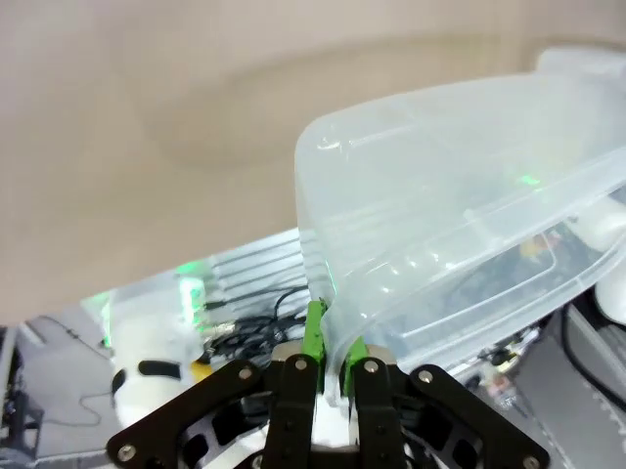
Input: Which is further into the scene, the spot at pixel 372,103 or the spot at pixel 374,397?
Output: My answer is the spot at pixel 372,103.
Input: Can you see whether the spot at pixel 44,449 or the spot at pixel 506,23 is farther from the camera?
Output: The spot at pixel 44,449 is more distant.
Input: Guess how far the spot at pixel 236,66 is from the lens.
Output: The camera is 0.262 metres from the spot at pixel 236,66.
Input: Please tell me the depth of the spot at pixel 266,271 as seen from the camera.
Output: The depth is 0.612 metres.
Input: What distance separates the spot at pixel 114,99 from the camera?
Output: Estimated at 0.240 metres.
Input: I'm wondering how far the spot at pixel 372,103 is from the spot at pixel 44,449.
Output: Looks like 3.698 metres.
